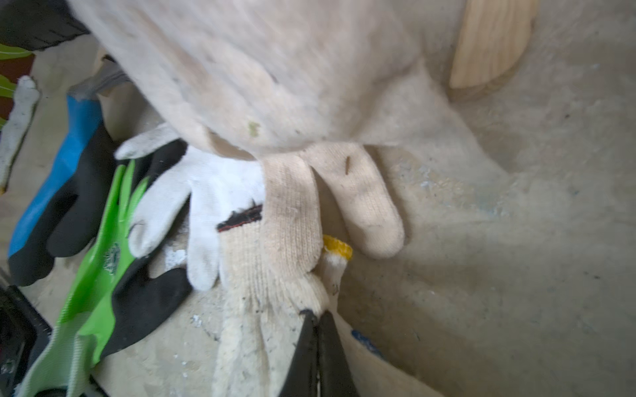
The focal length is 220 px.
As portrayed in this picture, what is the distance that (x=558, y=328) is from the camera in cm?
9.3

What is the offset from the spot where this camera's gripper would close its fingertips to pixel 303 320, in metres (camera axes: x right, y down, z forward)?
(-0.006, -0.005, -0.006)

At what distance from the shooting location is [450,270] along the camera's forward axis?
4.38 inches

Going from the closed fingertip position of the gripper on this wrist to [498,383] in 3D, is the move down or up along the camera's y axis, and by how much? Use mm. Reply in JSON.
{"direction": "down", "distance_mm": 26}

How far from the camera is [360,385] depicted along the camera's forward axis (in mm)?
86

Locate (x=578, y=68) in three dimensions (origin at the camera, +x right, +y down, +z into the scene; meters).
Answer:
(0.121, -0.056, 0.103)

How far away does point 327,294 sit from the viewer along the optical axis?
0.313 ft

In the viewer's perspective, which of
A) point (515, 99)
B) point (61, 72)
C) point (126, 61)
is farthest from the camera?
point (61, 72)

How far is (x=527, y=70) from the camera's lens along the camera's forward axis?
11.1 cm

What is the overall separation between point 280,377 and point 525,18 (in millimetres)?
198

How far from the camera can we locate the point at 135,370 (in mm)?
192

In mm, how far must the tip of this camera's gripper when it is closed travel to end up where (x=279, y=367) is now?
37

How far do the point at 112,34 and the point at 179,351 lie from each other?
0.195m

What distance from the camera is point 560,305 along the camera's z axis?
94 mm

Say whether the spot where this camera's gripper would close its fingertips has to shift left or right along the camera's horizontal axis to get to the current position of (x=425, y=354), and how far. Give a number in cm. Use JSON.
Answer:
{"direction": "right", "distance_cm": 5.3}

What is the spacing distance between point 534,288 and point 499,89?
91mm

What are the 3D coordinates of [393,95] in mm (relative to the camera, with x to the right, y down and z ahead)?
(21, -26, 61)

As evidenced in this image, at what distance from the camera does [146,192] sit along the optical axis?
0.579 ft

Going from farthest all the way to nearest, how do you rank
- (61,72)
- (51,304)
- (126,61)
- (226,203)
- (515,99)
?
(61,72) → (51,304) → (226,203) → (515,99) → (126,61)

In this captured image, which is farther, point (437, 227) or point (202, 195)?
point (202, 195)

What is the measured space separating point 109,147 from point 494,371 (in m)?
0.334

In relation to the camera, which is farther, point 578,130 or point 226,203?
point 226,203

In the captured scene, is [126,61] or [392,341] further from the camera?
[392,341]

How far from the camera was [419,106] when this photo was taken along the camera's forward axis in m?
0.062

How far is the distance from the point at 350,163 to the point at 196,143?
0.265ft

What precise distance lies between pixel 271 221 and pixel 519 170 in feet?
0.396

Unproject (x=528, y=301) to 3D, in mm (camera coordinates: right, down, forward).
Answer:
(93, 43, 98)
